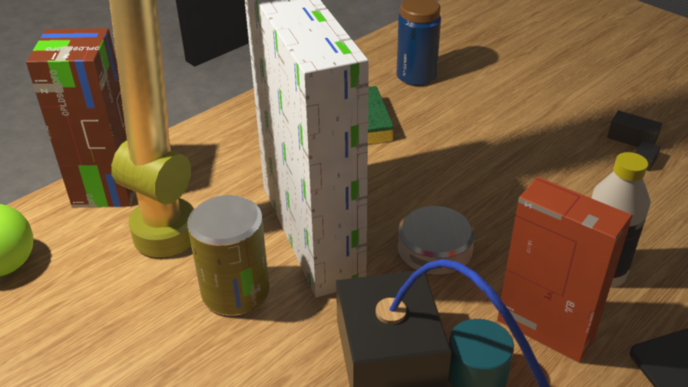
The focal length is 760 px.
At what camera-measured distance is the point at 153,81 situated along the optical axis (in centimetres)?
75.8

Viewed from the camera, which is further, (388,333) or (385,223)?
(385,223)

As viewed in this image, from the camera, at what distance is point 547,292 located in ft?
2.392

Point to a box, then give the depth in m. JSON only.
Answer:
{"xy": [562, 266], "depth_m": 0.700}

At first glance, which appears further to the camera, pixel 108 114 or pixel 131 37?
pixel 108 114

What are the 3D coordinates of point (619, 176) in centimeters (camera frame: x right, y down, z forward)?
(27.2, -1.7, 75.7)

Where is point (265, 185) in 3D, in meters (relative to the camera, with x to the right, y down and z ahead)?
(-0.098, -0.010, 0.954)

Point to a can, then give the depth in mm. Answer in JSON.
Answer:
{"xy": [229, 254], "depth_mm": 745}

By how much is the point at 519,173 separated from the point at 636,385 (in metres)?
0.331

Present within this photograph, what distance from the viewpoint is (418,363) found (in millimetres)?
692

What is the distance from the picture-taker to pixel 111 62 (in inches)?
34.45

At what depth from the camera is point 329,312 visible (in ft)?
2.650

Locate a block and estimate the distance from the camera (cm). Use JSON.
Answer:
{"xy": [648, 153], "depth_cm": 98.7}

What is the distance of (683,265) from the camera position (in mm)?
856

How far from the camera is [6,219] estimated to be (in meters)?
0.823

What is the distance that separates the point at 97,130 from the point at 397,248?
0.367 meters

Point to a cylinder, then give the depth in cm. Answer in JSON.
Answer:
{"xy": [480, 354], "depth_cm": 70.4}

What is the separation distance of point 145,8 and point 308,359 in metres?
0.373

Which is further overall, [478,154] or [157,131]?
[478,154]

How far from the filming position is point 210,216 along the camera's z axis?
2.497ft
